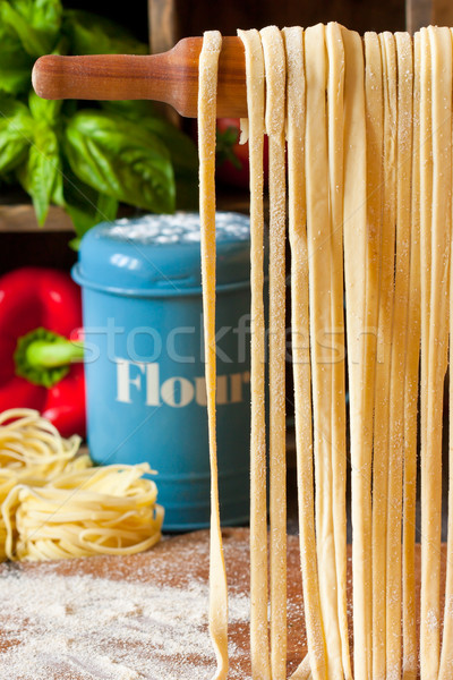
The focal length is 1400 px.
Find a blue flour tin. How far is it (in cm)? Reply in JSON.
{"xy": [168, 358], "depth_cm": 65.7}
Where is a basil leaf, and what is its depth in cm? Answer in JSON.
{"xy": [120, 160], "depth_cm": 68.6}
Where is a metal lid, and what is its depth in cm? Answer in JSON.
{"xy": [161, 255], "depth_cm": 64.4}
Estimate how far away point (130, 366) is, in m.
0.663
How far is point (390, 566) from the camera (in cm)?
47.7
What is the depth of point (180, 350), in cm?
65.6
